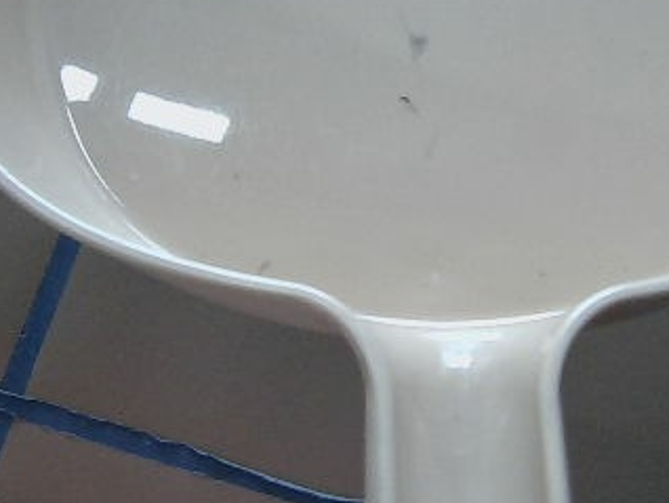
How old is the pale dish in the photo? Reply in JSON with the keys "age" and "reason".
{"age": null, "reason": "The photo can't show how old the dish is."}

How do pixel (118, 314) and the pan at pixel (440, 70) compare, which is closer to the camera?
the pan at pixel (440, 70)

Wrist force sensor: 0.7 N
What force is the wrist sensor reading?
The wrist force sensor reads 0.7 N.

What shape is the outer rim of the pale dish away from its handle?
The rim is curved, as if it were part of a circle.

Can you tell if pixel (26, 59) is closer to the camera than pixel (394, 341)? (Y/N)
N

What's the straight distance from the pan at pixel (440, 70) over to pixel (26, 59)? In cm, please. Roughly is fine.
10cm

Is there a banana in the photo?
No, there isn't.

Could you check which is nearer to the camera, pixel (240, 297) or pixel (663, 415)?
pixel (240, 297)

